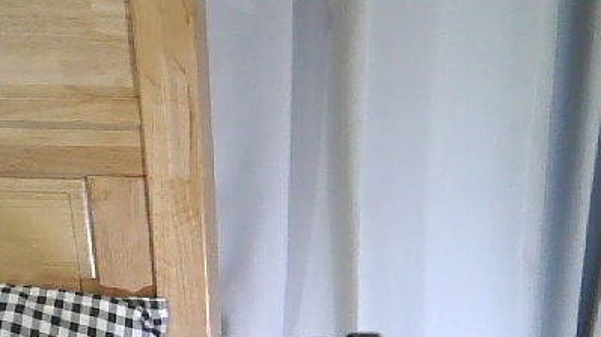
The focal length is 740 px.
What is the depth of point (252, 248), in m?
0.95
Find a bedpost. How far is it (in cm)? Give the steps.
Location: (170, 173)
Edge pixels: (146, 188), (212, 183)
Span in pixels = √((212 − 146)² + (188 − 183)²) = 66 px
Real span ≈ 7.0 cm
Depth = focal length × real span ÷ span in pixels = 740 × 7.0 ÷ 66 = 78.5 cm
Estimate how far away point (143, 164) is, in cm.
79.9
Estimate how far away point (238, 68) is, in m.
0.89
